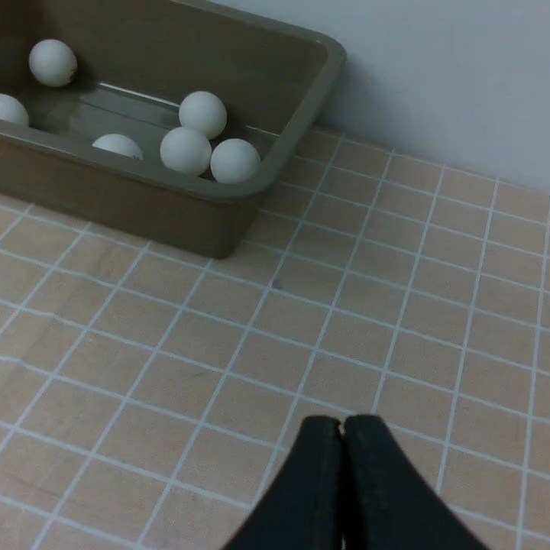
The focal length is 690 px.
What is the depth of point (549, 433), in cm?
43.8
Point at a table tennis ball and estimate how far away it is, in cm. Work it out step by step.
Location: (186, 150)
Endpoints: (161, 144), (210, 156)
Size in the image = sqrt((210 - 161)^2 + (156 - 144)^2) = 50 px
Real size ≈ 3.9 cm
Depth = focal length * real size / size in the image = 690 * 3.9 / 50 = 53.8 cm
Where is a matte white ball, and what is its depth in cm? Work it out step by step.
Location: (234, 163)
Endpoints: (210, 166), (258, 154)
Size in the image = sqrt((258 - 210)^2 + (166 - 154)^2) = 49 px
Real size ≈ 3.9 cm
Depth = focal length * real size / size in the image = 690 * 3.9 / 49 = 54.9 cm
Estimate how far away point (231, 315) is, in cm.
47.2
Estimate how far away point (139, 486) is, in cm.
38.2
